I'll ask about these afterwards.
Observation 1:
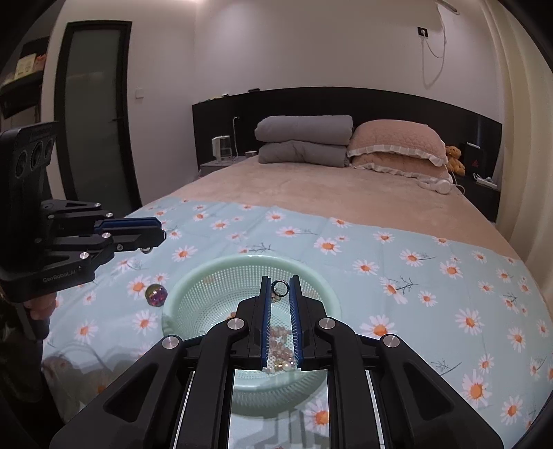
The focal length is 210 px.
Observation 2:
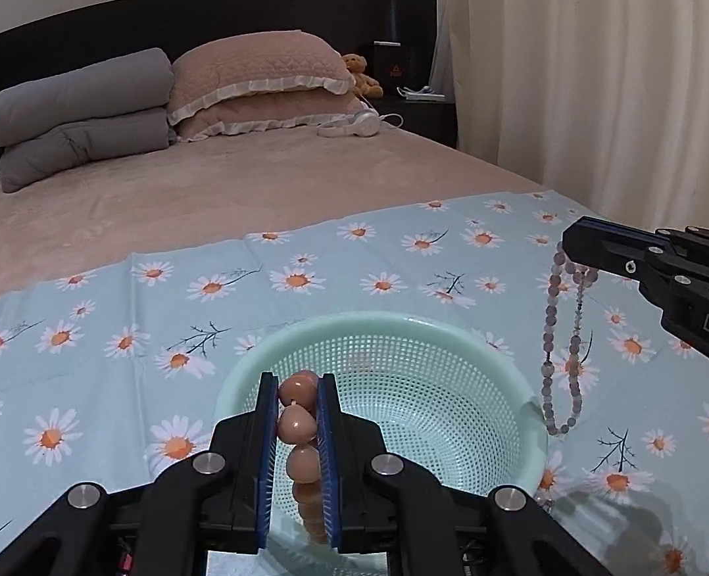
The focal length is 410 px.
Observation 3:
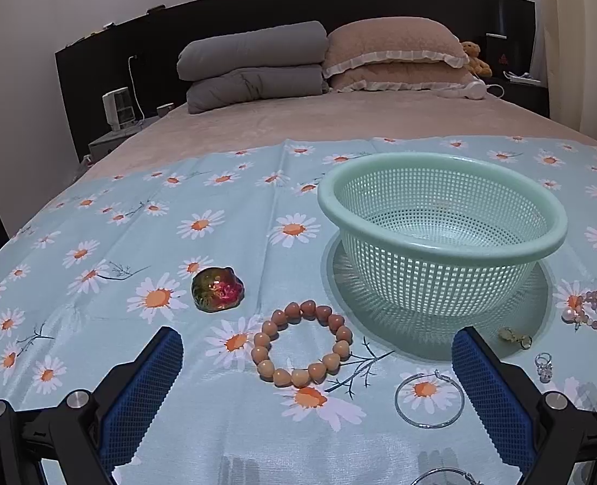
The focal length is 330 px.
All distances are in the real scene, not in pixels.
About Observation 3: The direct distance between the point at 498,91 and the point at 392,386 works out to 52.8 in.
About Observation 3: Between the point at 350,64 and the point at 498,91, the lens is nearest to the point at 498,91.
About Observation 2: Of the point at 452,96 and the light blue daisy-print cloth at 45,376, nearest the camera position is the light blue daisy-print cloth at 45,376.
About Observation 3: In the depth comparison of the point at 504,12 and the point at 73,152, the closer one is the point at 504,12.
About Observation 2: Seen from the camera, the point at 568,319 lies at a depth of 17.1 in.
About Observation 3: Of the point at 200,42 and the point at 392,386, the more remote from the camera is the point at 200,42.
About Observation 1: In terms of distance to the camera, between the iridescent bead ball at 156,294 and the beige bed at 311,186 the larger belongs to the beige bed.
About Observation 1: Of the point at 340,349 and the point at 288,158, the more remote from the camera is the point at 288,158.
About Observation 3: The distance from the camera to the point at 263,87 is 49.6 in.
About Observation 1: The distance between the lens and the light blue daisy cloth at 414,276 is 13.7 in.
